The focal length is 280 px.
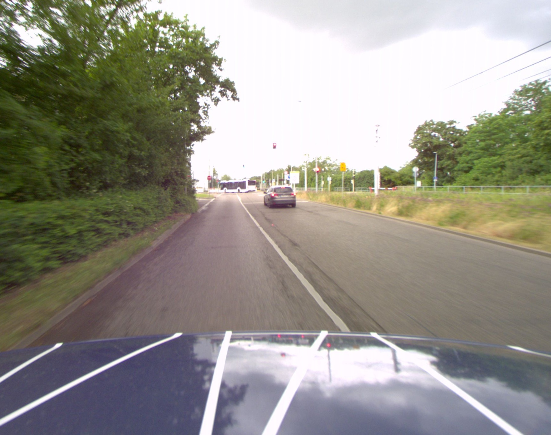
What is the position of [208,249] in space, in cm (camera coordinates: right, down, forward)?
(-187, 85, 753)

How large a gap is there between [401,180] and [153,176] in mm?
63595

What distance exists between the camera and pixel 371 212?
15438mm

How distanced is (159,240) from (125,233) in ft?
3.54

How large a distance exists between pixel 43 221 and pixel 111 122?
352 cm

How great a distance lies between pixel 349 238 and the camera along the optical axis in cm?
896

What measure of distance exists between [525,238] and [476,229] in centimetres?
139

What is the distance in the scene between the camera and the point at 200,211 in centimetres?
1872

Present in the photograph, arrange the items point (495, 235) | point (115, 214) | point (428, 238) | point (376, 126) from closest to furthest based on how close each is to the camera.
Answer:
1. point (115, 214)
2. point (495, 235)
3. point (428, 238)
4. point (376, 126)

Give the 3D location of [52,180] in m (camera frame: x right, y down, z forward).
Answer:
(-4.28, -0.68, 4.73)

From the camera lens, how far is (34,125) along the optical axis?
4156 mm

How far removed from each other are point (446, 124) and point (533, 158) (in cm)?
1025

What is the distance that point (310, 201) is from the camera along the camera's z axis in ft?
83.4

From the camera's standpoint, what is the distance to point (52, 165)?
186 inches

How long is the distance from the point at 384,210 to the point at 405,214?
2.05 m

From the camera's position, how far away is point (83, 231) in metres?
5.11

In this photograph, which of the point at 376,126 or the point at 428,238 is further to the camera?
the point at 376,126

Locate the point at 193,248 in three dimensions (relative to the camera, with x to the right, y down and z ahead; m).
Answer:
(-2.33, 0.86, 7.67)

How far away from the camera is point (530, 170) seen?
108 feet

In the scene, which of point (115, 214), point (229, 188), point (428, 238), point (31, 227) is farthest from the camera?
point (229, 188)

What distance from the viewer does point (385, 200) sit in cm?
1464

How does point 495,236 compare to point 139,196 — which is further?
point 139,196

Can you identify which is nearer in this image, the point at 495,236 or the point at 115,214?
the point at 115,214
